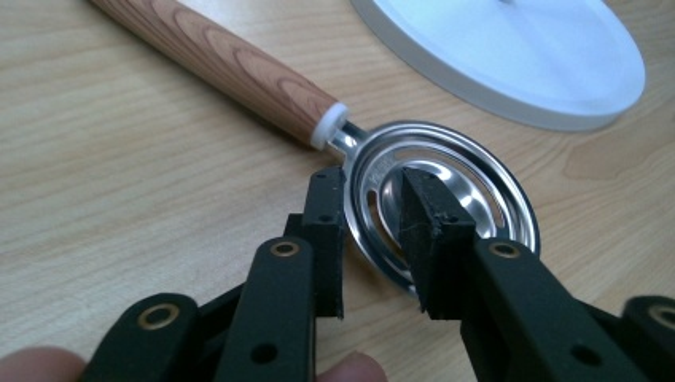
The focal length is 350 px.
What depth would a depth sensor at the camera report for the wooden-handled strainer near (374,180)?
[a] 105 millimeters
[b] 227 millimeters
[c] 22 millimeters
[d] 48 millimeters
a
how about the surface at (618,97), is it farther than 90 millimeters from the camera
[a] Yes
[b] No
a
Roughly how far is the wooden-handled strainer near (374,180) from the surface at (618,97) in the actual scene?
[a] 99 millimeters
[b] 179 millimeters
b
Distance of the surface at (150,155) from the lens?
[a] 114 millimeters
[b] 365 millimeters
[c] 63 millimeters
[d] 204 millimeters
a
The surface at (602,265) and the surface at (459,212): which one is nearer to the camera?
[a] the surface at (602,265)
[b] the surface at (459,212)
b
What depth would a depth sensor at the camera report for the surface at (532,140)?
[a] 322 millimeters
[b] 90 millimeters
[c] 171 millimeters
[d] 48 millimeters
c
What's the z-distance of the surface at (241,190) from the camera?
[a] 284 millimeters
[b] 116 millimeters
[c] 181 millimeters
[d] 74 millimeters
b
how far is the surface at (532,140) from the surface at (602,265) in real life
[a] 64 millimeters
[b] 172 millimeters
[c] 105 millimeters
a
